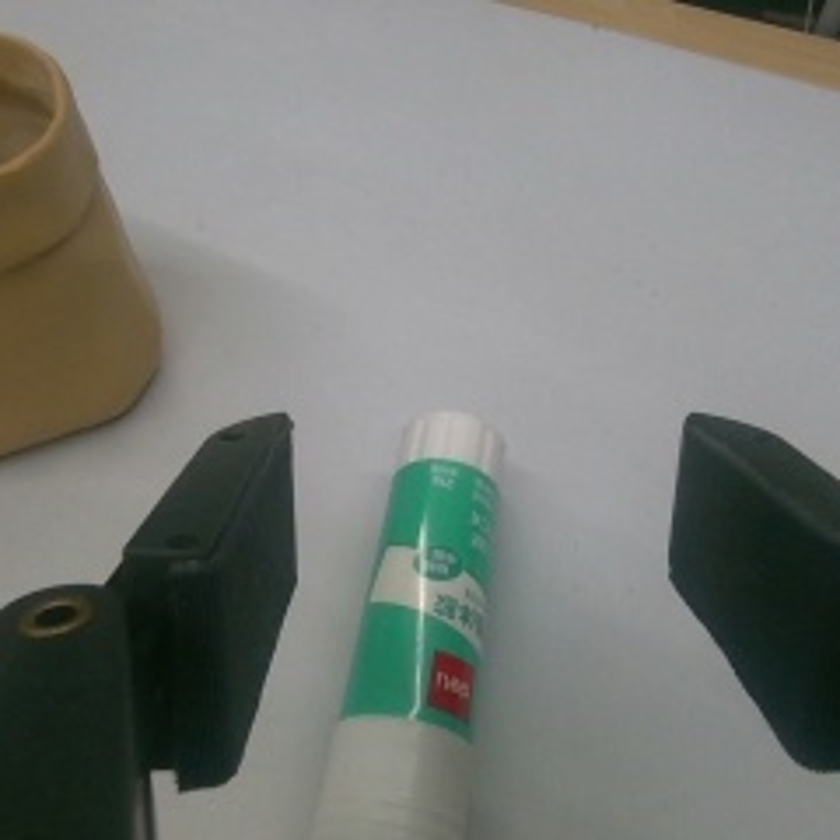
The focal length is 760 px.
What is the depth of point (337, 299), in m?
0.236
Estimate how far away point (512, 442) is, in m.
0.200
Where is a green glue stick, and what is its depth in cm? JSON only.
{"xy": [393, 796], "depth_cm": 12.5}
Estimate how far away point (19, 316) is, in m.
0.165
